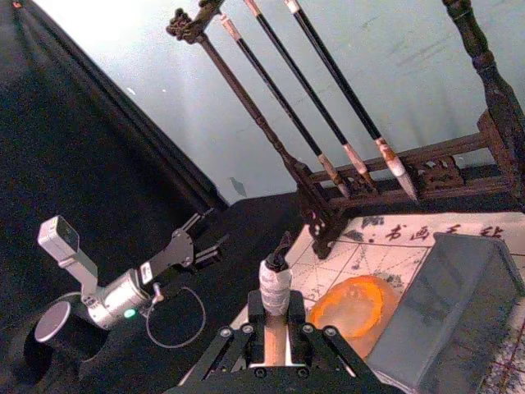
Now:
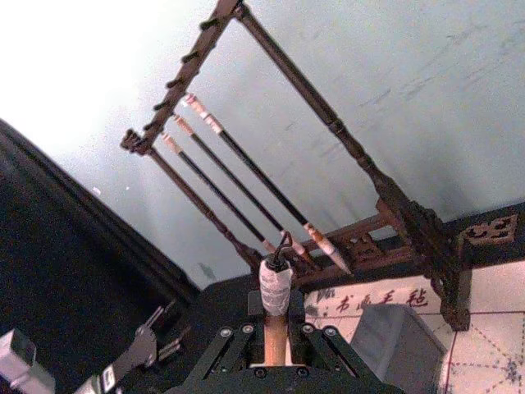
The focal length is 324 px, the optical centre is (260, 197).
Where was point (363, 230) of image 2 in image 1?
[448, 152]
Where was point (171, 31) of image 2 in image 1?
out of view
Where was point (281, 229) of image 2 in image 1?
[345, 142]
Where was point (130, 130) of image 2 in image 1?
[180, 11]
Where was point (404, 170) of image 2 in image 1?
hidden
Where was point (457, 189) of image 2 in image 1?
out of view
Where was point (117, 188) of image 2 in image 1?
[153, 90]
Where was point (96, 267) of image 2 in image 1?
[129, 170]
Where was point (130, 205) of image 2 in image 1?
[165, 110]
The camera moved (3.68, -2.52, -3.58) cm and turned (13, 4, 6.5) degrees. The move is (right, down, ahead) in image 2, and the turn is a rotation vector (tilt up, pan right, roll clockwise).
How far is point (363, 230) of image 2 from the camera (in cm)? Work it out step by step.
Match in image 1: (448, 152)
Lens distortion: small
Corrected for the turn = (448, 152) rotated by (-13, -4, -6.5) degrees = (415, 207)
Disparity in x = 415 - 363 = 52 px
Pixels from centre = 415 - 260 = 155 px
Depth = (focal length * move right - pixels from centre * move ahead) / disparity = (324 * 3.68 - 155 * (-3.58)) / 52 = (1192.32 - (-554.9)) / 52 = 1747.22 / 52 = 33.6 cm
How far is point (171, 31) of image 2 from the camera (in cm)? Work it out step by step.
Match in image 1: out of view, so can't triangulate
Depth ≈ 45.5 cm
